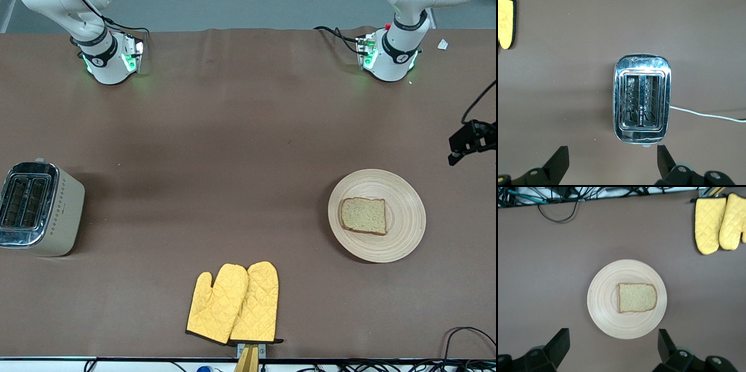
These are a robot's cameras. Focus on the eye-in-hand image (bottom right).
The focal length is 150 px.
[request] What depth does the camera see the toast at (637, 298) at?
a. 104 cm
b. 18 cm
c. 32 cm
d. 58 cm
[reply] d. 58 cm
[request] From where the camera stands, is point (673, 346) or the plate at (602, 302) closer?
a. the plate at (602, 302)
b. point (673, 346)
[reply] b. point (673, 346)
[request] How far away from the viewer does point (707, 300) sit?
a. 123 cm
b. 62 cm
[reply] b. 62 cm
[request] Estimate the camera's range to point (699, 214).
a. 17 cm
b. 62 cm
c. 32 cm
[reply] b. 62 cm
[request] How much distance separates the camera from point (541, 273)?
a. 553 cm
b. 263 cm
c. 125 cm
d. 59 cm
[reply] d. 59 cm
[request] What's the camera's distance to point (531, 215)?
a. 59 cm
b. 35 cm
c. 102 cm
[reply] a. 59 cm
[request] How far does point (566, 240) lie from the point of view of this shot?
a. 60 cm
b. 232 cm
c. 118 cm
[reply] a. 60 cm
